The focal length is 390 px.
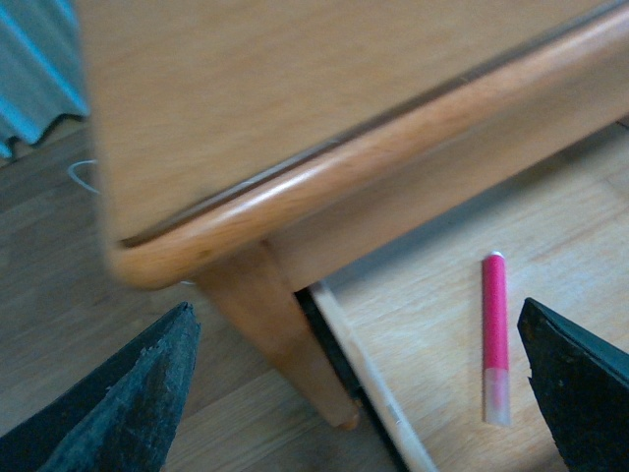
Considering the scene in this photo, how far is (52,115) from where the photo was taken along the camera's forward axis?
120.8cm

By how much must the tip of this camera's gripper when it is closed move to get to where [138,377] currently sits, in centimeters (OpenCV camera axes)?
(-4.2, 0.4, -2.8)

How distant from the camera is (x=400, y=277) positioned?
333 millimetres

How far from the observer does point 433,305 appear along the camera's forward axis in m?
0.32

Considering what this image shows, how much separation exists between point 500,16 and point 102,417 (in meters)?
0.21

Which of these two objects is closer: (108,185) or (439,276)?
(108,185)

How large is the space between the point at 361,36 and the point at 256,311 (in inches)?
5.86

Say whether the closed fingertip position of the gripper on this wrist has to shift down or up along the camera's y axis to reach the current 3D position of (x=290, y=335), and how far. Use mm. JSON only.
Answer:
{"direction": "down", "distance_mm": 39}

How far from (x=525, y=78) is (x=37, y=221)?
1.16 m

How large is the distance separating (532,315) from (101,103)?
0.748ft

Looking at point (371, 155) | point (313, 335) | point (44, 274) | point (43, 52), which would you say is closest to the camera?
point (371, 155)

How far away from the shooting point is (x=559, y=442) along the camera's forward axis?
0.278 ft

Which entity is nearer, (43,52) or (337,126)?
(337,126)

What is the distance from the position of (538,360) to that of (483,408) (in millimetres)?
208

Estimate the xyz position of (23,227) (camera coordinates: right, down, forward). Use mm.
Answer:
(-749, -36, 999)

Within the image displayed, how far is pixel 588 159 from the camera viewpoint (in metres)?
0.36

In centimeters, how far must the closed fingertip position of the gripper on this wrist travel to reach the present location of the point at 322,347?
18.8

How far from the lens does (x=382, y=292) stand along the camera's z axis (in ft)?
1.07

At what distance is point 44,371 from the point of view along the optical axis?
749 millimetres

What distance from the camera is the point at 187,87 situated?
0.666 ft

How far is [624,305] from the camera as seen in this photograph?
0.940ft

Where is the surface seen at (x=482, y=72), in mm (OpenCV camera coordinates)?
(68, -68, 157)

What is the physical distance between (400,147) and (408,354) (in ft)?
0.64

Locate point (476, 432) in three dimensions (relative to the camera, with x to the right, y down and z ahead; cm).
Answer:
(10.9, 12.8, 26.2)

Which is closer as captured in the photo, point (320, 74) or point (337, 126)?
point (337, 126)

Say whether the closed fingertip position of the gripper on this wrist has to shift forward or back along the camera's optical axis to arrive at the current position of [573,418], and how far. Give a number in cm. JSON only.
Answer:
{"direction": "back", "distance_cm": 2.1}

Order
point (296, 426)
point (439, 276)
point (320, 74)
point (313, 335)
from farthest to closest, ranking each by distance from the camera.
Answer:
point (296, 426)
point (439, 276)
point (313, 335)
point (320, 74)
